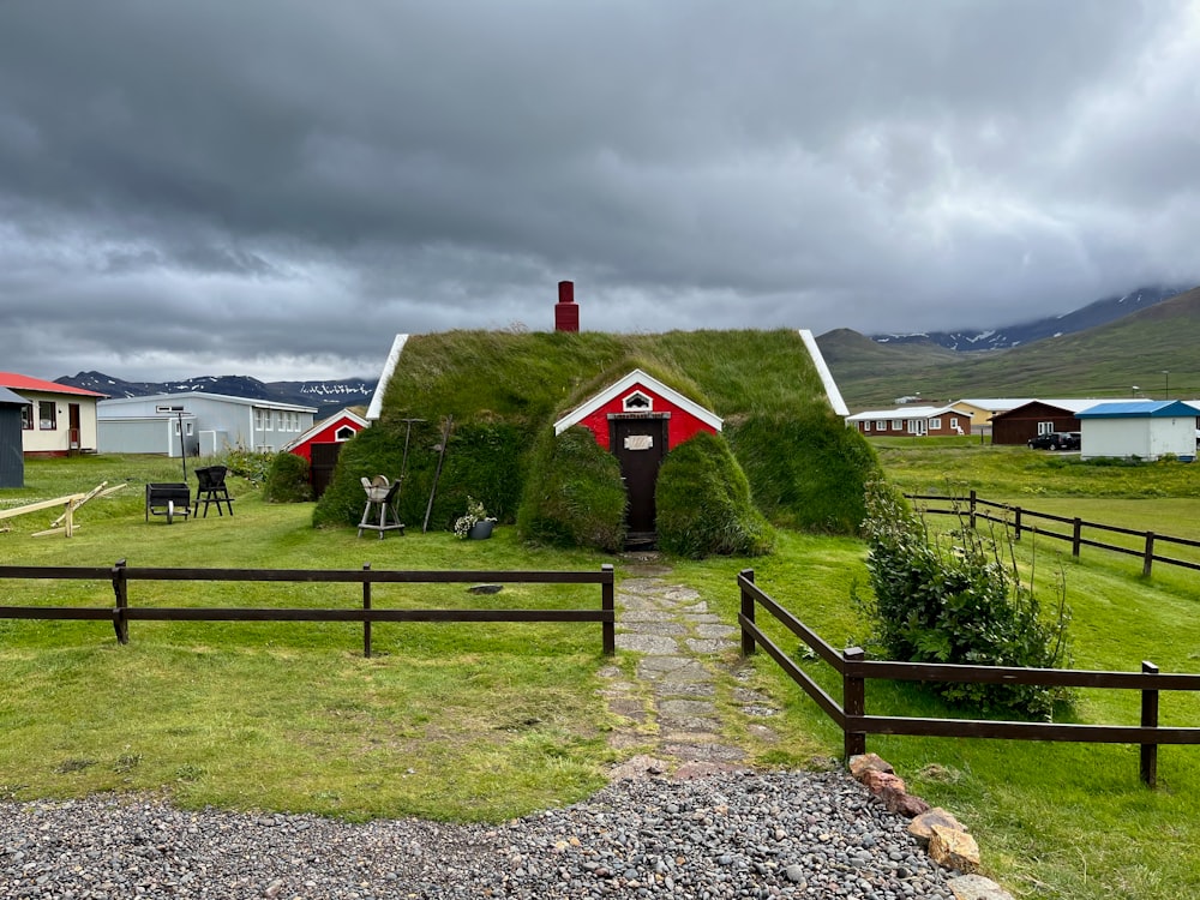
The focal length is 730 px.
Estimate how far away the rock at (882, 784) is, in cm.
510.9
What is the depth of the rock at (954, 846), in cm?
429.7
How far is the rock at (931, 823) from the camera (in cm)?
456.2
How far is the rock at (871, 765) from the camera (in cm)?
543.4
